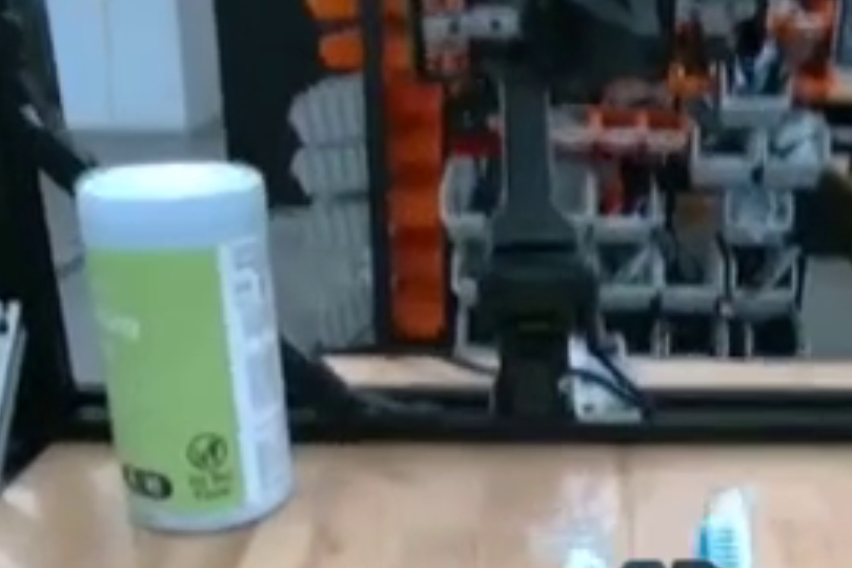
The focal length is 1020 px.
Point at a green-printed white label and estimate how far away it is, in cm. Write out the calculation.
Pixel: (159, 291)
Edge pixels: (151, 251), (192, 513)
Size in pixels = √((192 - 151)² + (513 - 251)²) = 265 px
True size ≈ 16.0 cm
Depth = focal length × true size / size in pixels = 1020 × 16.0 / 265 = 61.6 cm
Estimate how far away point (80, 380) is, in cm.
75.7
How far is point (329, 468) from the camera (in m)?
0.72
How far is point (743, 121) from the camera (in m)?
2.17
